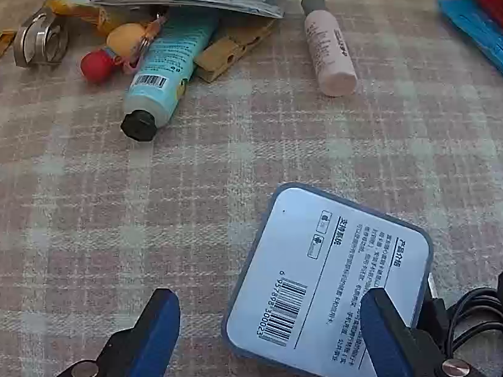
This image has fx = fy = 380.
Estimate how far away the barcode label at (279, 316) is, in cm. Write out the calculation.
Physical size ≈ 2.3 cm
Edges: (270, 341), (294, 280)
Size in the image = √((294 - 270)² + (341 - 280)²) = 66 px
Distance = focal length × physical size / size in the image = 380 × 2.3 / 66 = 13.2 cm
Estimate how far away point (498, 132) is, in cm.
19.3
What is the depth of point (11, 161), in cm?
16.8
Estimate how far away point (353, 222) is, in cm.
14.1
